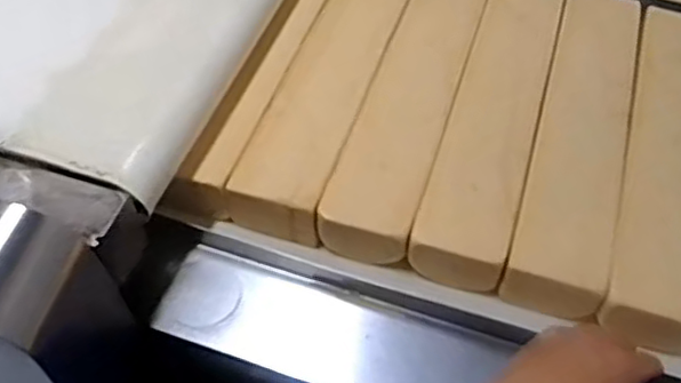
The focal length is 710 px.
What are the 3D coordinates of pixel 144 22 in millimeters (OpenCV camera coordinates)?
(-171, -148, 623)

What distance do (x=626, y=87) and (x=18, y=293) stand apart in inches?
20.52

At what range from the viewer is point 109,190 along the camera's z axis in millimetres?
502

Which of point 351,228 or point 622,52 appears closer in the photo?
point 351,228

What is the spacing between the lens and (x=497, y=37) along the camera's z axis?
2.237 feet

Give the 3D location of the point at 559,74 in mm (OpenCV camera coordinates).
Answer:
(207, -110, 655)

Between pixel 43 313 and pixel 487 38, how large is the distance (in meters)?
0.464

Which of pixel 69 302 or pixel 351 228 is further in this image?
pixel 351 228

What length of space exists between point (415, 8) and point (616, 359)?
1.407 ft

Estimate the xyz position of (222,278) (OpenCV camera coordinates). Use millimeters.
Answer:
(-94, 69, 576)

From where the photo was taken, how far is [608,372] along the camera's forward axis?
42.1 cm

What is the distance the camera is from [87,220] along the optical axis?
19.31 inches

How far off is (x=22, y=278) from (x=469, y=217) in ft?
1.046

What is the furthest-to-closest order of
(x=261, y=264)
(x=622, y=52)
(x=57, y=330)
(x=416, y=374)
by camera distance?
(x=622, y=52) → (x=261, y=264) → (x=416, y=374) → (x=57, y=330)

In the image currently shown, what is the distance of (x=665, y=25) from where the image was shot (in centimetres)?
68.5

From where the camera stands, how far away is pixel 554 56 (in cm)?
66.7

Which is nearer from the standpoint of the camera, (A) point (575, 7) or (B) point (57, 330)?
(B) point (57, 330)

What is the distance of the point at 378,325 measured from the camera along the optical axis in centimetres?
55.8

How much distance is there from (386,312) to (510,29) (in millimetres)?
313

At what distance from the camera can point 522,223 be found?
0.561 metres

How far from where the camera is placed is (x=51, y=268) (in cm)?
44.2

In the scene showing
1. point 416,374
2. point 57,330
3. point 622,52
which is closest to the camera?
point 57,330

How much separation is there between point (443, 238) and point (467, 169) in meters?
0.074
